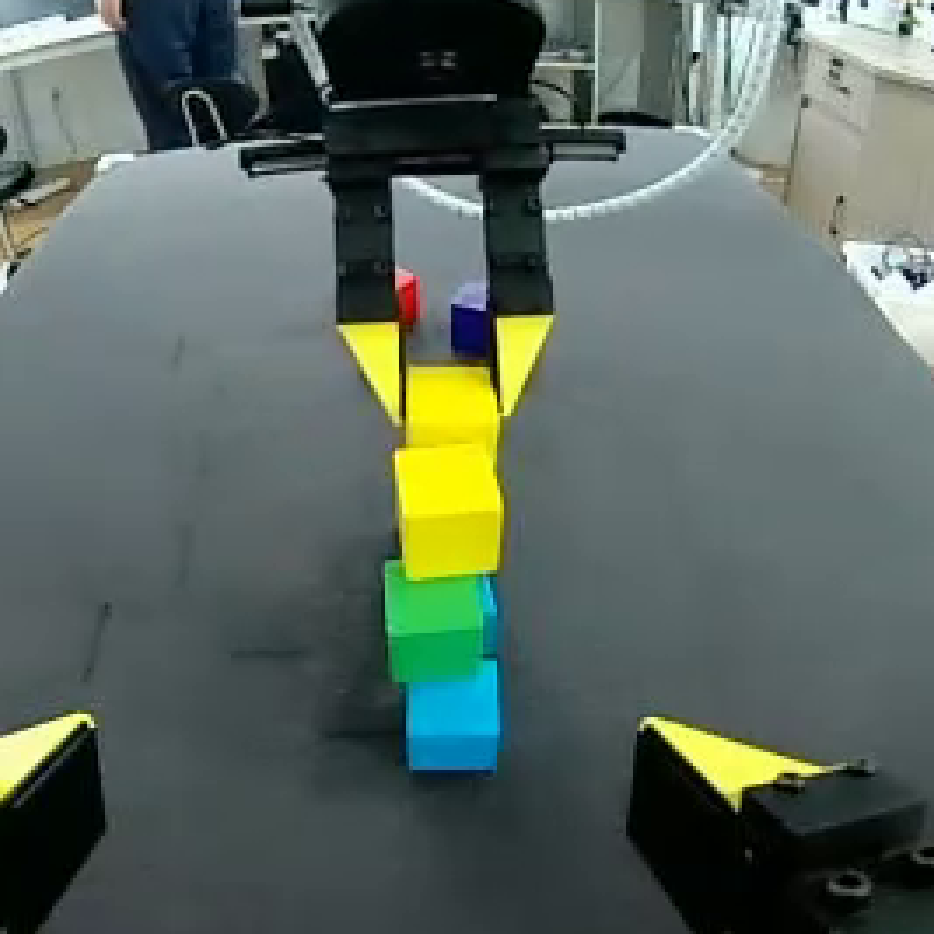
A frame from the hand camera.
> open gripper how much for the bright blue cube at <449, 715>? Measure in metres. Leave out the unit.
0.030
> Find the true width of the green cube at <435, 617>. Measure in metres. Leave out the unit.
0.029
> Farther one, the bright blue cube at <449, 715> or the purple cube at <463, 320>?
purple cube
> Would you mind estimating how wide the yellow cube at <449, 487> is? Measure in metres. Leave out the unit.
0.031
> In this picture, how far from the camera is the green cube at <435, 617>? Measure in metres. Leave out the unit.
0.225
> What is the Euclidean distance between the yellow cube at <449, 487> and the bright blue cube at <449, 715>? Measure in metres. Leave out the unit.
0.075
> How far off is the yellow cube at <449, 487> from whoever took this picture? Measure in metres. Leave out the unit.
0.227
